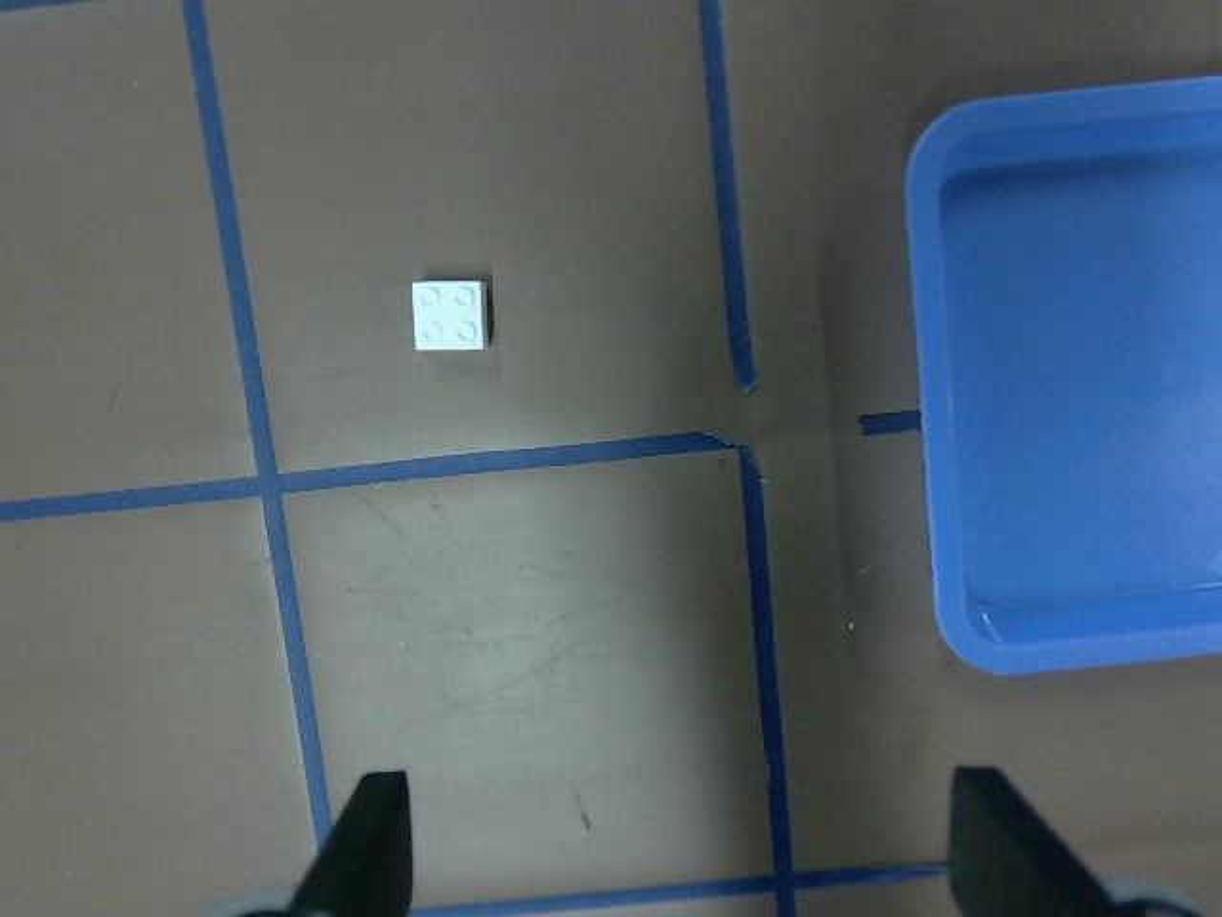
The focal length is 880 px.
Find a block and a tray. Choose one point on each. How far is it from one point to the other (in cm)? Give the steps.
Block: pixel (453, 316), depth ~ 46.3 cm
Tray: pixel (1070, 365), depth ~ 45.6 cm
Gap in the image plane ~ 32.1 cm
Depth gap = 46.3 - 45.6 = 0.7 cm
Total distance = sqrt(gap in the image plane**2 + depth gap**2) = sqrt(32.1**2 + 0.7**2) = 32.1 cm
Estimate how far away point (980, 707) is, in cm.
48.7
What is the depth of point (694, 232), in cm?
45.6
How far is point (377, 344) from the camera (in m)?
0.471
